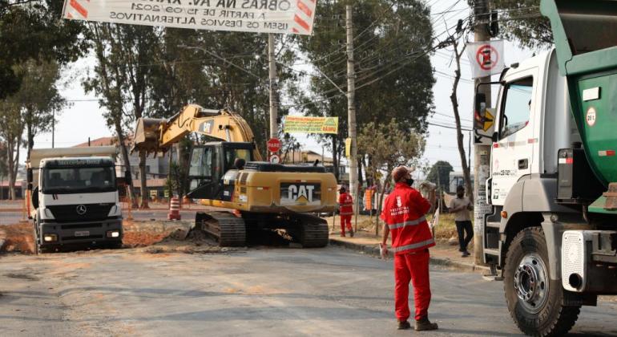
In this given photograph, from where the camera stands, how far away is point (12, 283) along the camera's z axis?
14.1m

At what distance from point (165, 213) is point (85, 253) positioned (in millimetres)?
25266

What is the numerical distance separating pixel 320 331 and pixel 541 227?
2681 millimetres

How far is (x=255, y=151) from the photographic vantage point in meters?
22.3

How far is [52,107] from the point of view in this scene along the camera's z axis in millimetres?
73812

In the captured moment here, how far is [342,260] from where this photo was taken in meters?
18.2

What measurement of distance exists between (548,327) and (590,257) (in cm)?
100

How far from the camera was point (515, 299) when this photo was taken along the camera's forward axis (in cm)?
890

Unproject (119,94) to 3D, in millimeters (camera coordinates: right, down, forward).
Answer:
(-12683, -4982, 53625)

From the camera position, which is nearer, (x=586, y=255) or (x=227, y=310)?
(x=586, y=255)

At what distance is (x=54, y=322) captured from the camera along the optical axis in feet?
32.9

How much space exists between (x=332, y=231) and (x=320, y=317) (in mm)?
17367

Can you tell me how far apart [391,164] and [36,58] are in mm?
20365

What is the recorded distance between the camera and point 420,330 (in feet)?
29.1

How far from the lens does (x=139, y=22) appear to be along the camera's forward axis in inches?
669

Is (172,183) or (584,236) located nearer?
(584,236)

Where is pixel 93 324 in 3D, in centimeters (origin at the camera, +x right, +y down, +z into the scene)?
(-264, 191, 980)

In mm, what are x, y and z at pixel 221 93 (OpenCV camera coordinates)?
(-6279, -5411, 57625)

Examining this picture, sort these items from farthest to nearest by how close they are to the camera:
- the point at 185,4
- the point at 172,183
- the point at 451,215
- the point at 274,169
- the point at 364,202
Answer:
the point at 172,183 > the point at 364,202 > the point at 451,215 > the point at 274,169 > the point at 185,4

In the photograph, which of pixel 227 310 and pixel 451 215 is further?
pixel 451 215

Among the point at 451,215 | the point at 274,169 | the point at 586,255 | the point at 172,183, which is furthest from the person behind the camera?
the point at 172,183

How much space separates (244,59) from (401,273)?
47.9 m

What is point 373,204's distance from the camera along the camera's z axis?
41.4m
